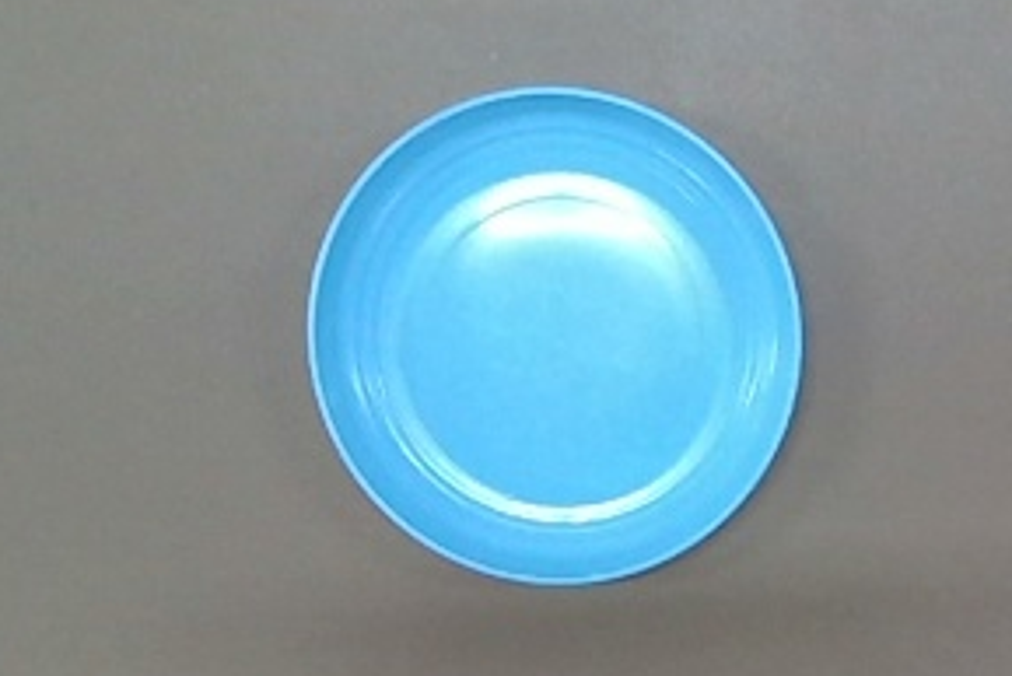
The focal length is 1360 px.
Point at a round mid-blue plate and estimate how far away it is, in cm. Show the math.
Pixel: (551, 309)
Opposite edges: (555, 89), (555, 583)
Size in the image = 583 − 89 = 494 px
True size ≈ 19.8 cm
Depth = focal length × true size ÷ size in the image = 1360 × 19.8 ÷ 494 = 54.5 cm
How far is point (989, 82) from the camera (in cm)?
54.7
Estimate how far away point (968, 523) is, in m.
0.58
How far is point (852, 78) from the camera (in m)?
0.55
